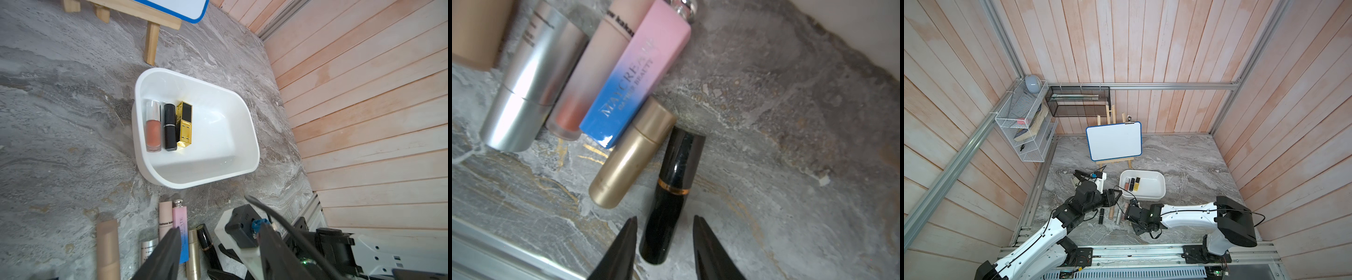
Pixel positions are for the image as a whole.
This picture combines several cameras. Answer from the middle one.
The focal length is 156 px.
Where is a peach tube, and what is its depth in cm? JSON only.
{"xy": [598, 72], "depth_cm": 8.0}
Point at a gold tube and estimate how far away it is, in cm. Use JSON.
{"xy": [631, 154], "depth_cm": 8.6}
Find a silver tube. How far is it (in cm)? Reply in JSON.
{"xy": [529, 80], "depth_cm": 8.0}
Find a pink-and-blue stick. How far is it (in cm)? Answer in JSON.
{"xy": [635, 80], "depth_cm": 7.7}
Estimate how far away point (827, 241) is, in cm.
10.7
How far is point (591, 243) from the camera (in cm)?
11.8
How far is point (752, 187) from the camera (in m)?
0.103
